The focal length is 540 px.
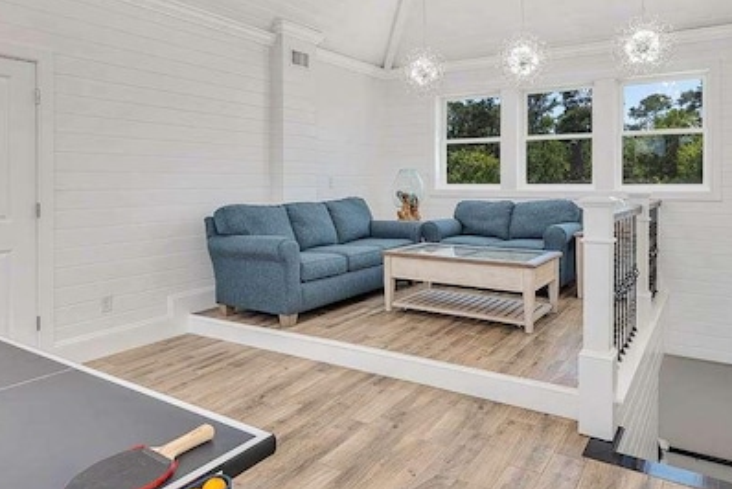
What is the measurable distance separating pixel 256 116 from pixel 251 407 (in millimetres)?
3115

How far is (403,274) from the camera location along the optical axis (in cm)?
453

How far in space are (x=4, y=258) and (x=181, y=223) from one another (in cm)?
132

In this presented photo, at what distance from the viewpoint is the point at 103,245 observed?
4.29m

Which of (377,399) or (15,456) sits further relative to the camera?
(377,399)

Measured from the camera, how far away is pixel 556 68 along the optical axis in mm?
5760

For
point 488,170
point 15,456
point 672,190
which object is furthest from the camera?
point 488,170

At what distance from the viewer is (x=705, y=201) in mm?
4974

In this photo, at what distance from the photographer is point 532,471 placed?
2.42 meters

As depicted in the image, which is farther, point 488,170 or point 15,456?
point 488,170

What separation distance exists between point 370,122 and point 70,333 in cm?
413

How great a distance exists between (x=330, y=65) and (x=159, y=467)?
579cm

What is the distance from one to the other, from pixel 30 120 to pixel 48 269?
1014 millimetres

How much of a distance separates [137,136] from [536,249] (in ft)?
11.8

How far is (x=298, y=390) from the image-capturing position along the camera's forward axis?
342 cm

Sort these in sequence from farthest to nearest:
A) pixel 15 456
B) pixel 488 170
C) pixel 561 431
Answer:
pixel 488 170
pixel 561 431
pixel 15 456

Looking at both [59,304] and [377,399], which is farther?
[59,304]

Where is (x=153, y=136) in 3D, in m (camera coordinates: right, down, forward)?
(-1.70, -0.89, 4.52)

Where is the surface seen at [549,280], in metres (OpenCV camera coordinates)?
(1.49, 0.28, 4.27)

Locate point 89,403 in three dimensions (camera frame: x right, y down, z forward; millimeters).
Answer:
(-602, 345, 1281)

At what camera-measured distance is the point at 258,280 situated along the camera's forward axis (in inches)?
177

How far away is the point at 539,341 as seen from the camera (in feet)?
12.4

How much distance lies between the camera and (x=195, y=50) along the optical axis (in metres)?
4.74
